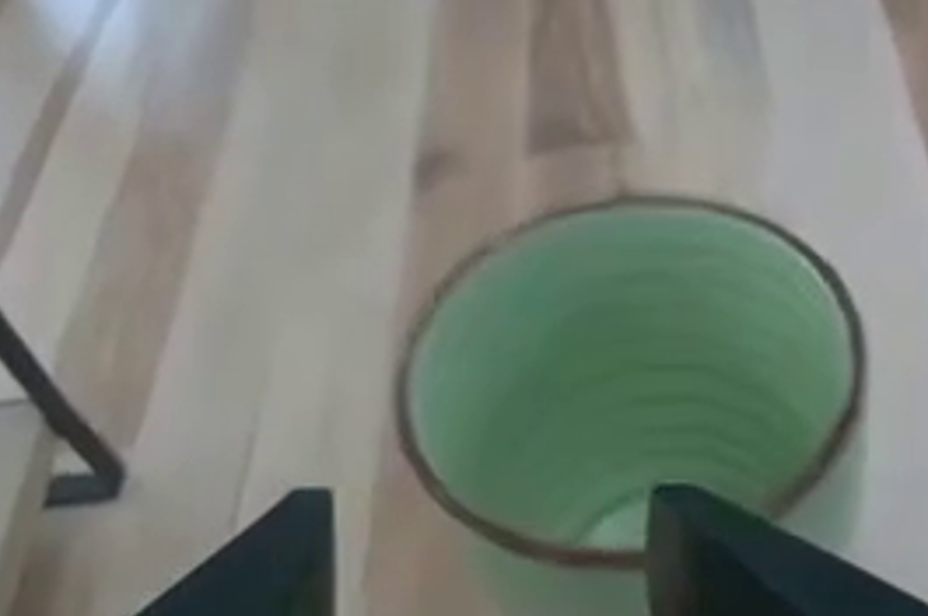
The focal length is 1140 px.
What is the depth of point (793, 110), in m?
0.40
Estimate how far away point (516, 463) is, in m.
0.27
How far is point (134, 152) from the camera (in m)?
0.50
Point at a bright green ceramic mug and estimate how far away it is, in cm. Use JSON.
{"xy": [639, 348], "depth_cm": 26.5}
